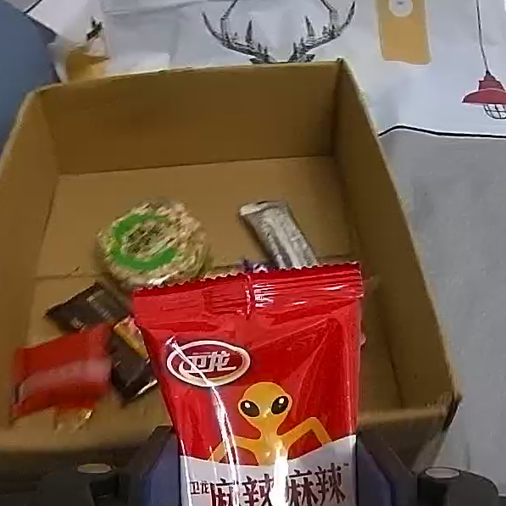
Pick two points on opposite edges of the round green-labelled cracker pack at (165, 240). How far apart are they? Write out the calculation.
Actual size ≈ 8.1 cm
Edge pixels: (101, 254), (204, 233)
Size in the image = √((204 - 101)² + (254 - 233)²) = 105 px
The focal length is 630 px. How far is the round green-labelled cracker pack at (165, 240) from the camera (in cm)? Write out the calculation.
Distance from the camera = focal length · actual size / size in the image = 630 · 8.1 / 105 = 48.6 cm
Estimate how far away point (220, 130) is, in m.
0.55
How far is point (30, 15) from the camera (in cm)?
61.0
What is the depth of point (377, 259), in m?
0.44
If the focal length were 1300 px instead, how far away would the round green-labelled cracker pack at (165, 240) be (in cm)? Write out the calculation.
Distance from the camera = focal length · actual size / size in the image = 1300 · 8.1 / 105 = 100.3 cm
